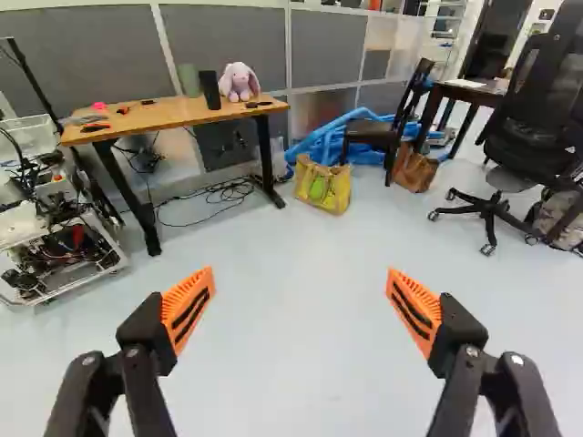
Give a pixel on a wooden-topped desk, and its distance along the optical axis in m.
=> <188, 116>, 1.1m
